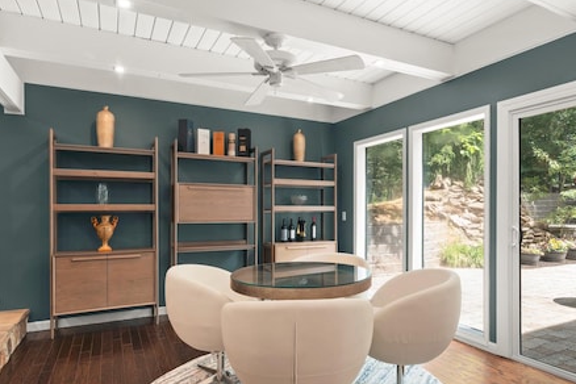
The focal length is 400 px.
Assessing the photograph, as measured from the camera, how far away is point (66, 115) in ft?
14.3

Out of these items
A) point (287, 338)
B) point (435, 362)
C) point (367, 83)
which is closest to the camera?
point (287, 338)

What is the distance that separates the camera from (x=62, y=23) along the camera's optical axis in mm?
3394

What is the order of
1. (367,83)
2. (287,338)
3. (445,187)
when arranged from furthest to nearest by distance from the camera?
(367,83) → (445,187) → (287,338)

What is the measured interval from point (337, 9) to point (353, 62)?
0.80m

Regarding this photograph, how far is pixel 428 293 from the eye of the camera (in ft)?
6.73

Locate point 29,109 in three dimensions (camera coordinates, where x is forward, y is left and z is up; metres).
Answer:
(4.24, 2.61, 0.83)

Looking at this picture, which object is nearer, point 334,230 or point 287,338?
point 287,338

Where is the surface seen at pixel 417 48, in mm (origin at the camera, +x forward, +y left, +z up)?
(3508, -1159, 1279)

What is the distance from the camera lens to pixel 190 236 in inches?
189

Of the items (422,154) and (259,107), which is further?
(259,107)

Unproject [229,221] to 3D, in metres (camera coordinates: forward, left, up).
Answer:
(4.69, 0.67, -0.35)

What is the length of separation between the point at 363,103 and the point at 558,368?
3.35 m

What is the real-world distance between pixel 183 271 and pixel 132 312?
84.0 inches

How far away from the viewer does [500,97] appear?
10.7 feet

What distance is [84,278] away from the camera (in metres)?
4.01

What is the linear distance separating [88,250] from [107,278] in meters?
0.47

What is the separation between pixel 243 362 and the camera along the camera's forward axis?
5.78 feet

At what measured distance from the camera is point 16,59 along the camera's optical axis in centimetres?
411

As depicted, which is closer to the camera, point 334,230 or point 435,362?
point 435,362

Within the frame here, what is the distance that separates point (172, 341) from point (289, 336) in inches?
94.4

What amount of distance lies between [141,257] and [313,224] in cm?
220

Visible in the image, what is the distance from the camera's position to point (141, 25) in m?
3.41
